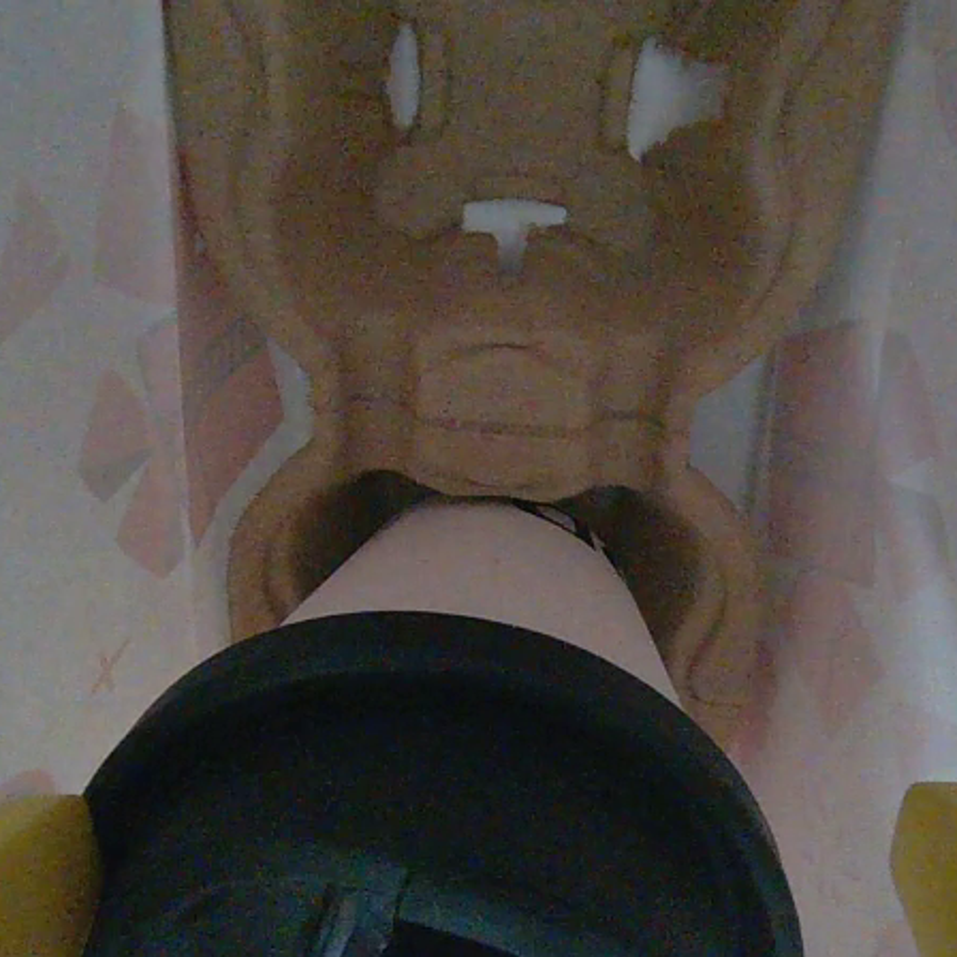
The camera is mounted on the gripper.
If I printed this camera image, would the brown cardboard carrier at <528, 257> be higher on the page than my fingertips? yes
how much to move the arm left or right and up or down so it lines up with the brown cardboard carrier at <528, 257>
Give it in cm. 0.8 right, 4.7 up
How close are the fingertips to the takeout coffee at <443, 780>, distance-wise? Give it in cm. 1.9
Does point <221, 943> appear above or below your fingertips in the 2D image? below
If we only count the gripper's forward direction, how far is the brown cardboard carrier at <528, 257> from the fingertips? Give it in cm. 10.4
